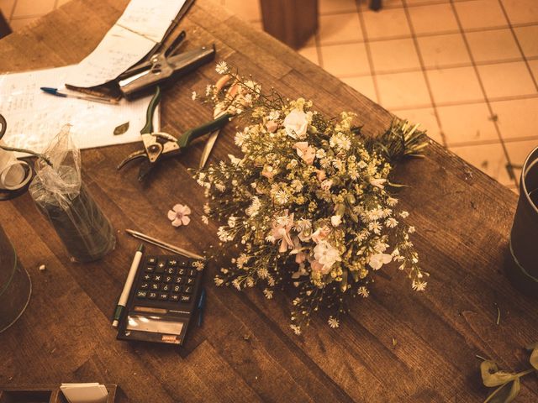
Input: how about the spot at column 451, row 316, is it farther than 0.58 m from the camera
(yes/no)
Output: yes
Input: How far away from the viewer does the spot at column 446, row 240 sit?
Output: approximately 1.29 m
Input: Give me the depth of the metal scissors near column 166, row 140.
Output: approximately 1.40 m
Input: What distance separates the green pen near column 128, row 286 from the spot at column 97, row 156?
Output: approximately 0.28 m
Input: Depth reading at the silver pen near column 163, row 244?
Output: approximately 1.31 m
Input: Depth to the spot at column 42, row 67, please.
Output: approximately 1.55 m
Input: Guess how far the green pen near column 128, row 286 is from the lens.
Output: approximately 1.26 m
